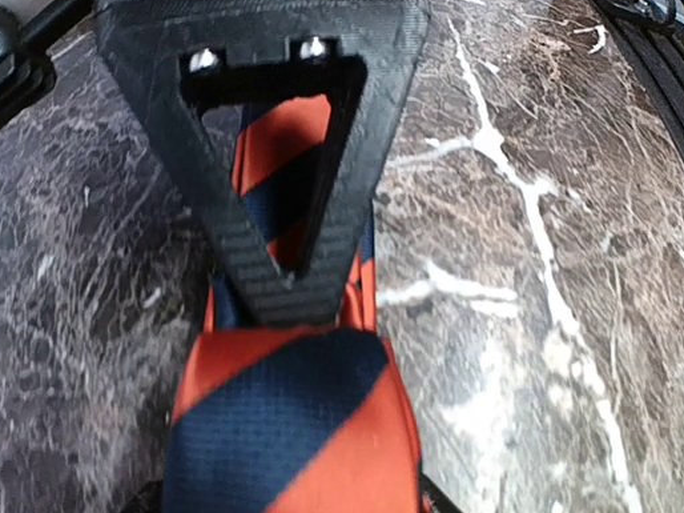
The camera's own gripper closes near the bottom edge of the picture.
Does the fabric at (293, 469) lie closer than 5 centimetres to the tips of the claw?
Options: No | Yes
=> Yes
